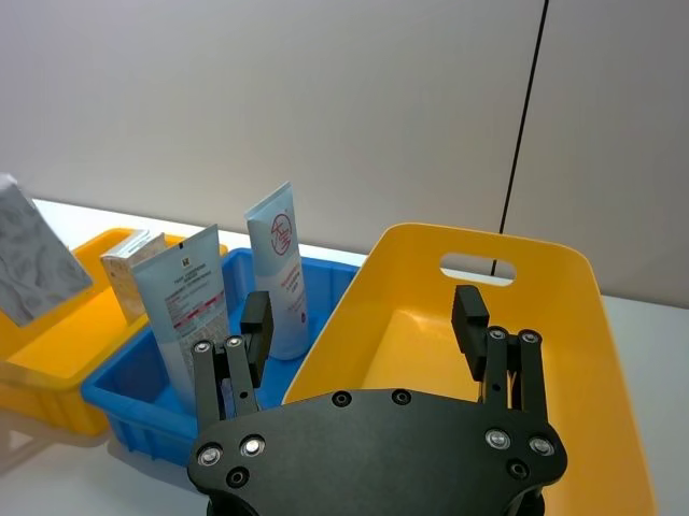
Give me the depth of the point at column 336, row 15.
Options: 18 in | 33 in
18 in
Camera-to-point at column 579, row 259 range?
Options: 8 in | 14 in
14 in
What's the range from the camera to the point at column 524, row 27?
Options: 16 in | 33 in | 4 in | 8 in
16 in
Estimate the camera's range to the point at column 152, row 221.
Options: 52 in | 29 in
29 in
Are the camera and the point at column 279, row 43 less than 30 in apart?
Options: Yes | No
Yes
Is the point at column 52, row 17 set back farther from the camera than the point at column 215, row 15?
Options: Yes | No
Yes
